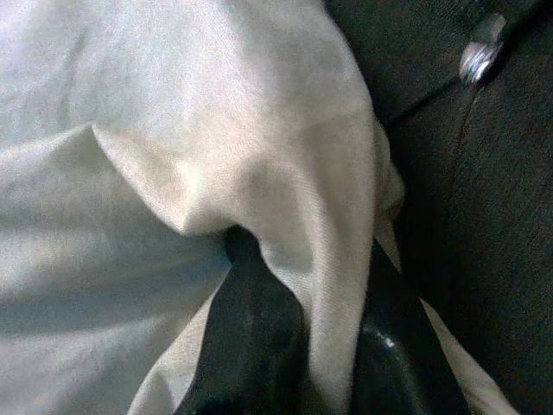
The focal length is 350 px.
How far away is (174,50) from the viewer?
8.6 centimetres

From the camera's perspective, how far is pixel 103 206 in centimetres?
7.2

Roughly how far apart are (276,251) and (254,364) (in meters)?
0.02

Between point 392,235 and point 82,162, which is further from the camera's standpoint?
point 392,235

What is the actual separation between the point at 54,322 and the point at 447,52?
12.3cm

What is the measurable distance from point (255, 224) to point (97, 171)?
0.128ft

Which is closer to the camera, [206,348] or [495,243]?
[206,348]

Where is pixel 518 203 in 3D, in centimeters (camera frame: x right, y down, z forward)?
(5.9, 0.0, 8.5)

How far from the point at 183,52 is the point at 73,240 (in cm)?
4.9

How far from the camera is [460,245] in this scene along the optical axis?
98 mm

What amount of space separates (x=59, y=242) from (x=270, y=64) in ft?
0.18

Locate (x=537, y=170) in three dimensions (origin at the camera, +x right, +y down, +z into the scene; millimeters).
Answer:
(60, -7, 81)

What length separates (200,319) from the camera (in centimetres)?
7.3

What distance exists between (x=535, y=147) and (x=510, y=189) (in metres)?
0.01

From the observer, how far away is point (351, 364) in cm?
5.6

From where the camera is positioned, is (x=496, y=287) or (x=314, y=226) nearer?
(x=314, y=226)

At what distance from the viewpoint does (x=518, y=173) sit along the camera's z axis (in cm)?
8.4

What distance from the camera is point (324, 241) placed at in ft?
0.19

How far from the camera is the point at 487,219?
0.302 ft

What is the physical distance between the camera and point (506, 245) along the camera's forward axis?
3.48 inches

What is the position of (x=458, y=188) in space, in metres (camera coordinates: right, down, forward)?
(0.050, -0.004, 0.097)
